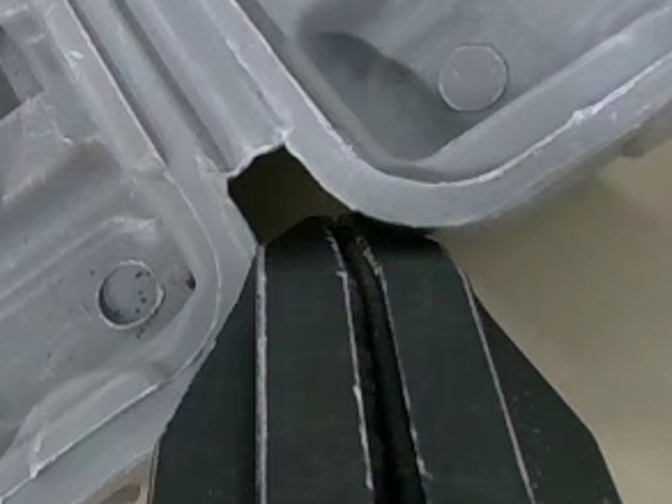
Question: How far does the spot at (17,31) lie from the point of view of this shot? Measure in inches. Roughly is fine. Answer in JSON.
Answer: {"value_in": 4}

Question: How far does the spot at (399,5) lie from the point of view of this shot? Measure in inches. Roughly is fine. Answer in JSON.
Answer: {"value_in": 4}

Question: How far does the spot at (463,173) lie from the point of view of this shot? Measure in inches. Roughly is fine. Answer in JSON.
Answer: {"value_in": 3}

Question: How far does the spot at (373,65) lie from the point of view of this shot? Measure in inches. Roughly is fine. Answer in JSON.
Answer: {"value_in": 4}

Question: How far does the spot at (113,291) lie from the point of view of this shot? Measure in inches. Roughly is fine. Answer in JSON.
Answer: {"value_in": 4}

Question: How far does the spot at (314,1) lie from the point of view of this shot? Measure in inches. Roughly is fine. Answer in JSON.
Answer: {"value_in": 4}

